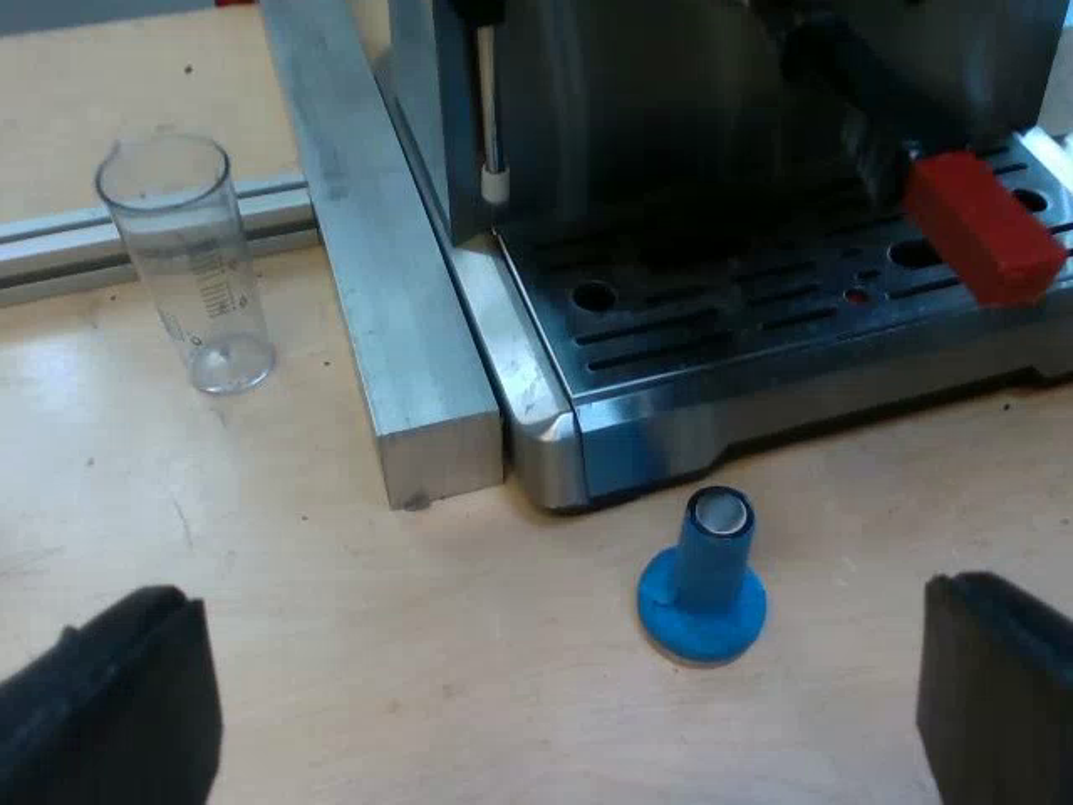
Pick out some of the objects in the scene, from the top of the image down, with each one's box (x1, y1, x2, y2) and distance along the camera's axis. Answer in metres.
1. metal bar: [262, 0, 503, 508], 0.412 m
2. silver espresso machine: [376, 0, 1073, 510], 0.475 m
3. clear measuring glass: [96, 132, 275, 394], 0.443 m
4. metal bar: [0, 178, 319, 307], 0.510 m
5. blue plastic tamper: [637, 486, 766, 662], 0.382 m

